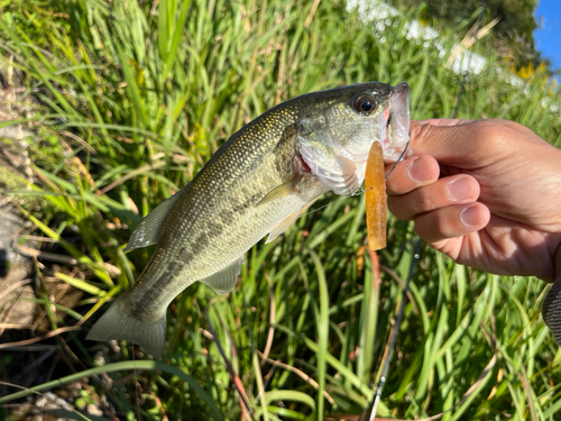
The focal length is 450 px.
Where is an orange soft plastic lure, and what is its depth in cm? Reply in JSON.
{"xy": [375, 198], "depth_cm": 22.1}
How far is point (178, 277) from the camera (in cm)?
23.9
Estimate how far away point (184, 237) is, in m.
0.234
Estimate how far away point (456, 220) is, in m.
0.266
